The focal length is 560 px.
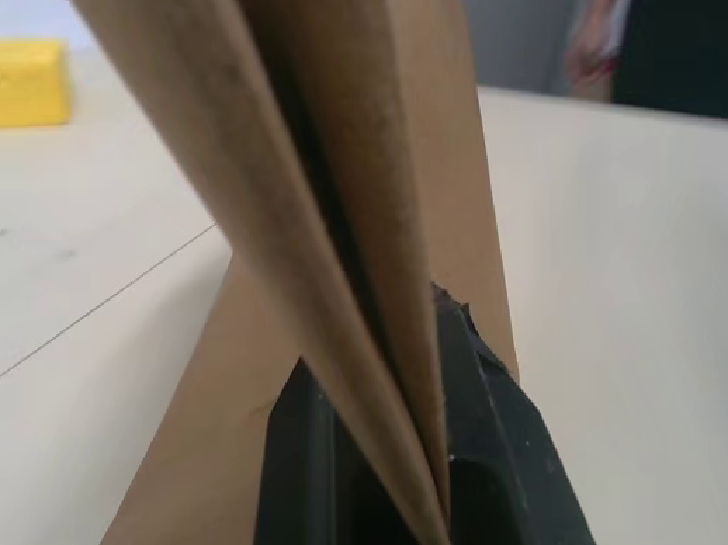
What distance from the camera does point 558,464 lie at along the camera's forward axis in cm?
6.3

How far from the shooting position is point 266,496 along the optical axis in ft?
0.21

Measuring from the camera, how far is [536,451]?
63 millimetres

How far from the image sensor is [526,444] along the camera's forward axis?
0.06 metres

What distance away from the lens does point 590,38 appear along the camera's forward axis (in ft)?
3.03

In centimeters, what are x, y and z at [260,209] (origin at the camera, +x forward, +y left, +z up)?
(5.9, 1.1, 0.7)

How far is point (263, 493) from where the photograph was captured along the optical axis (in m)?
0.06

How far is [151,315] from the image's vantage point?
0.26 meters

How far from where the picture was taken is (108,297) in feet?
0.88

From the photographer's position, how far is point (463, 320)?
7.8 centimetres
